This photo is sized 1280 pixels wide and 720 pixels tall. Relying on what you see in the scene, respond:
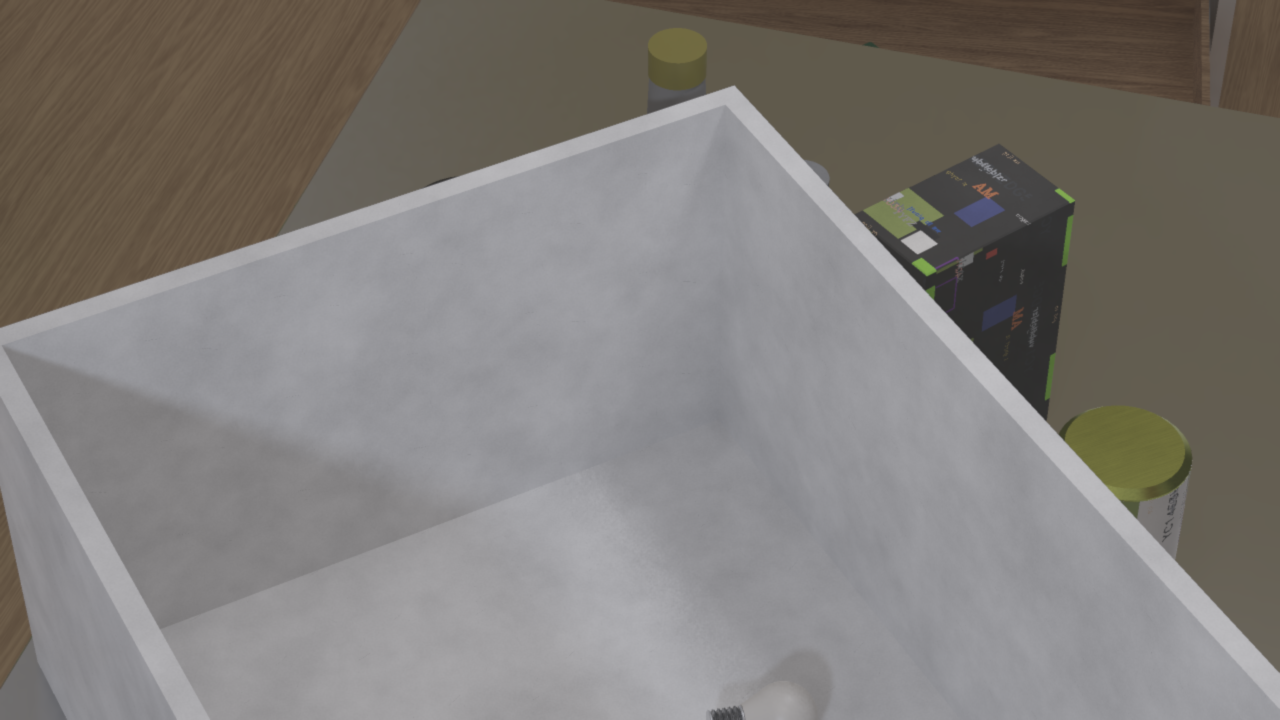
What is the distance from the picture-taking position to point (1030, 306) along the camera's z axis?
4.979 ft

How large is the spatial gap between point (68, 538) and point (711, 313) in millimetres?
417

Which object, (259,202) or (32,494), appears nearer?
(32,494)

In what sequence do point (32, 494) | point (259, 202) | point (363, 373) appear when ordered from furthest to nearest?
point (259, 202) > point (363, 373) > point (32, 494)

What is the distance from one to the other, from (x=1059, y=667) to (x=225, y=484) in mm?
421

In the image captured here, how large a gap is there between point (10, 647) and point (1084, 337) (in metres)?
1.293

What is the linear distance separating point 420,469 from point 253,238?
5.144ft

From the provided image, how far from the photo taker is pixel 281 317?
138.6cm

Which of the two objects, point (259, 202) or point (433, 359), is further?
point (259, 202)

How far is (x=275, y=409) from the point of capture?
55.95 inches

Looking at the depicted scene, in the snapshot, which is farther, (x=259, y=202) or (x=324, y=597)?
(x=259, y=202)

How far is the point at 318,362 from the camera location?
1416mm

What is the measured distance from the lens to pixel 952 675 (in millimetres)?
1423

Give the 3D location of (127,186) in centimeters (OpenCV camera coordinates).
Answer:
(-54.7, -18.5, 309.2)

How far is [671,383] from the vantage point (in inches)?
61.14

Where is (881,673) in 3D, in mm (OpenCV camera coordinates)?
(121, 157, 1454)

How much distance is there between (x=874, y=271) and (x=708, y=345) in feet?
0.692

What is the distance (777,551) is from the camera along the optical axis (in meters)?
1.516

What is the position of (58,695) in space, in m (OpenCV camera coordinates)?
(-0.288, 0.166, 1.436)

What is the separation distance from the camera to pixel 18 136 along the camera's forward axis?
10.354 ft

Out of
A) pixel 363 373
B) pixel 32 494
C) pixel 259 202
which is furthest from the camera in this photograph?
pixel 259 202

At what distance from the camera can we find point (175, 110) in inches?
125.58

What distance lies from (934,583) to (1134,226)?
0.392 m
